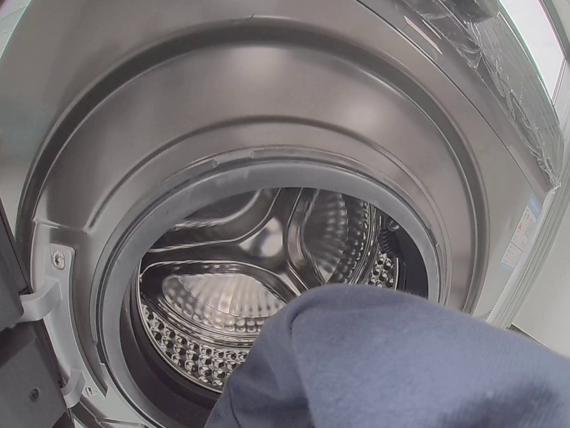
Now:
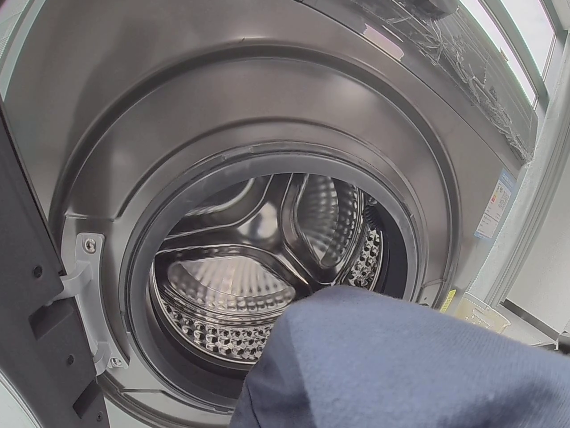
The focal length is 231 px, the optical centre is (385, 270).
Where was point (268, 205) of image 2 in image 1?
[273, 221]
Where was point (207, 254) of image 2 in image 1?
[207, 269]
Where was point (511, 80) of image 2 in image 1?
[542, 99]
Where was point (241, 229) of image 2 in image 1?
[244, 245]
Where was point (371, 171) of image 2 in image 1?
[395, 190]
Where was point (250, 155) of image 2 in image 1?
[250, 161]
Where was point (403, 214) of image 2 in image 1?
[427, 241]
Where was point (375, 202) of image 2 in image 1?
[396, 226]
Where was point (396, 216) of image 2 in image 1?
[421, 243]
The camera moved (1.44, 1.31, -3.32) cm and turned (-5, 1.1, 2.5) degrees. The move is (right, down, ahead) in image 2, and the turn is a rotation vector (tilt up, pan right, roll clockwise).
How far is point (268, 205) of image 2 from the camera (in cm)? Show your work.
In image 1: (273, 221)
Lens distortion: too large to triangulate
Depth by eye ~ 40.5 cm
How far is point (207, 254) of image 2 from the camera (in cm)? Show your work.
In image 1: (207, 269)
Lens distortion: too large to triangulate
Depth by eye ~ 38.8 cm
